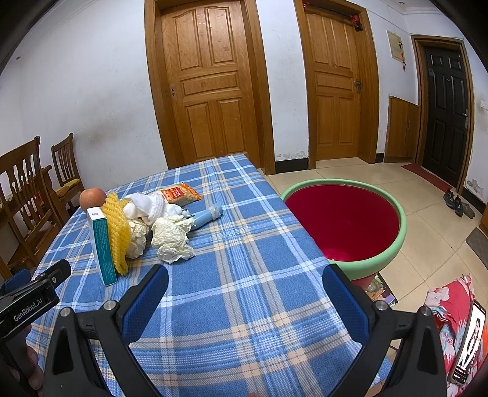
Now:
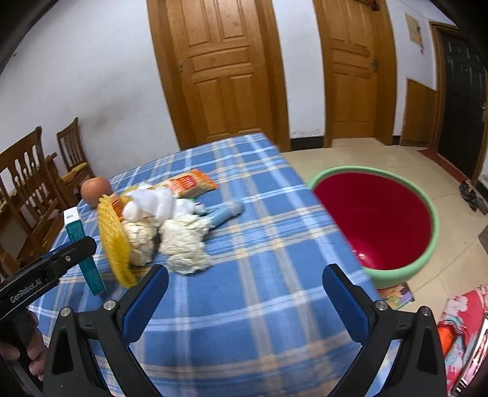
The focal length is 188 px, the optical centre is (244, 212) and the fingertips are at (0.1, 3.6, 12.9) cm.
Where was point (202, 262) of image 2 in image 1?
[186, 252]
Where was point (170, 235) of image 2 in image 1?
[161, 229]
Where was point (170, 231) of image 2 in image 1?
[161, 225]
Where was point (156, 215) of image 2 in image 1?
[149, 214]
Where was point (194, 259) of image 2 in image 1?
[179, 249]
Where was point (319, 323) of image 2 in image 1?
[282, 297]
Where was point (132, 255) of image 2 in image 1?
[129, 247]
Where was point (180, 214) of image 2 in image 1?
[169, 214]
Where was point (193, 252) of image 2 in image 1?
[179, 242]
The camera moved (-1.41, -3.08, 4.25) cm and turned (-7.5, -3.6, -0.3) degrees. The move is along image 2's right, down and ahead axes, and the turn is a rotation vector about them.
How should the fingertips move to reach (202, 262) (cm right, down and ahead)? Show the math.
In image 1: (186, 252)
Lens distortion: small
Without the rotation = (186, 252) rotated by (7.5, 3.6, 0.3) degrees = (200, 226)
Shift in y = 226 - 262 = -36 px
Pixels from centre = 226 - 212 = 14 px
Depth = (focal length * move down - pixels from centre * move ahead) / shift = (188 * (-3.08) - 14 * 4.25) / (-36) = (-579.04 - 59.5) / (-36) = -638.54 / (-36) = 17.7 cm
Right of the camera ~ -4.1 cm
Down from the camera ~ 4.9 cm
Offset = (right, down, depth) - fingertips = (-4.1, 4.9, 17.7) - (0.1, 3.6, 12.9) = (-4.2, 1.3, 4.8) cm
Between the fingers? no
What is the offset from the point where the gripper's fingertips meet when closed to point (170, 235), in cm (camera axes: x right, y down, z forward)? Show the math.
In image 1: (161, 229)
Lens distortion: small
Without the rotation = (161, 229) rotated by (7.5, 3.6, 0.3) degrees = (175, 204)
Shift in y = 204 - 235 = -31 px
Pixels from centre = 204 - 212 = -8 px
Depth = (focal length * move down - pixels from centre * move ahead) / shift = (188 * (-3.08) - (-8) * 4.25) / (-31) = (-579.04 - (-34)) / (-31) = -545.04 / (-31) = 17.6 cm
Right of the camera ~ -7.4 cm
Down from the camera ~ 2.3 cm
Offset = (right, down, depth) - fingertips = (-7.4, 2.3, 17.6) - (0.1, 3.6, 12.9) = (-7.5, -1.3, 4.7) cm
Between the fingers? no
